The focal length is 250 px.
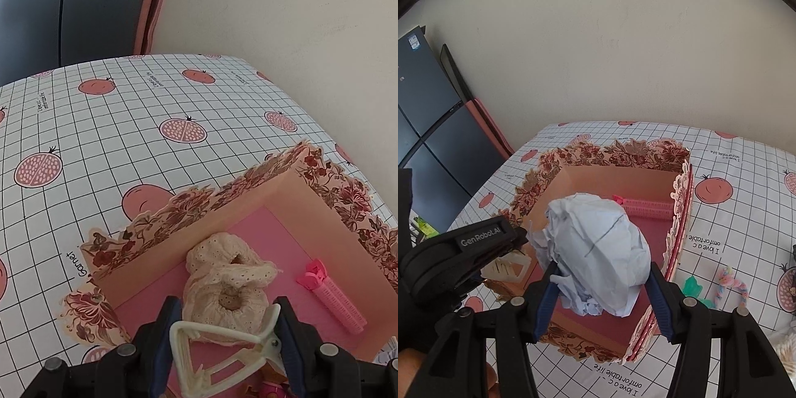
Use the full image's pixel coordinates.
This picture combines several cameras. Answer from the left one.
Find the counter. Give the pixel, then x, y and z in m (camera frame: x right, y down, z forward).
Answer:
(63, 141), at (-0.190, -0.086, 0.310)

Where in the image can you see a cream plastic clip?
(209, 362)

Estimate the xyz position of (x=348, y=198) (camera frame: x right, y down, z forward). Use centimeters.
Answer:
(14.8, -0.5, 21.9)

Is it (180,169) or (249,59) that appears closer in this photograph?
(180,169)

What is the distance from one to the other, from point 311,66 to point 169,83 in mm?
374

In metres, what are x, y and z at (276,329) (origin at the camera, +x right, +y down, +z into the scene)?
(0.033, 0.055, 0.092)

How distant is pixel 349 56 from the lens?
44.4 cm

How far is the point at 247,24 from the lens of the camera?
0.674 m

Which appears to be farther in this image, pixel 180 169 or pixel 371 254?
pixel 180 169

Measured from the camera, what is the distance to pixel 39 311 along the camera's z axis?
181mm

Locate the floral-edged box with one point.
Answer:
(348, 219)

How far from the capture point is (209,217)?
20.1cm

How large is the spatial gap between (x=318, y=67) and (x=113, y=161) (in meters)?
0.546

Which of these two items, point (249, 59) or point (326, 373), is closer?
point (326, 373)

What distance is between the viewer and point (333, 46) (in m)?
0.469

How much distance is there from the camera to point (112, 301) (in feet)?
0.604

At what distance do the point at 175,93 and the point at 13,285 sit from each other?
1.297 feet

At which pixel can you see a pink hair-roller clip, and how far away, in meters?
(334,301), 0.229 meters

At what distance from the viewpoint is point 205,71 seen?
534mm

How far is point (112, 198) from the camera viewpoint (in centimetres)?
27.3

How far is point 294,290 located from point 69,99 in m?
0.450
